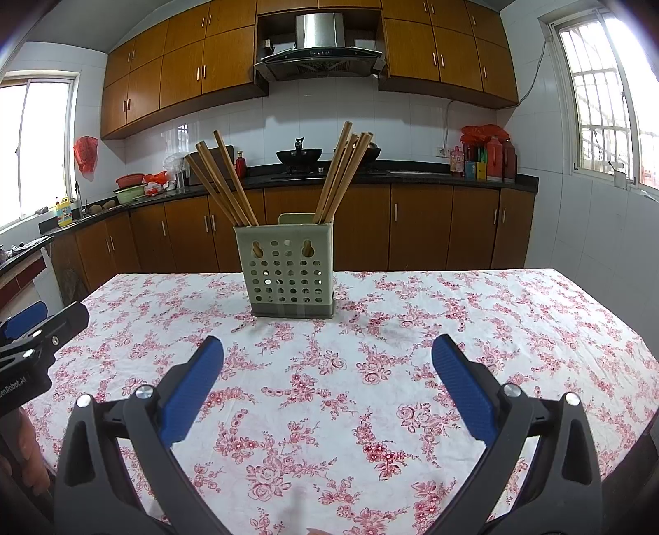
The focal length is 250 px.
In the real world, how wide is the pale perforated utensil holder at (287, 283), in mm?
Best guess: 129 mm.
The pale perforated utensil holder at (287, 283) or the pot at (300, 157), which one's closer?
Should be the pale perforated utensil holder.
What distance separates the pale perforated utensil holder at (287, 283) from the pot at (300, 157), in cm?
Somewhere around 138.2 cm.
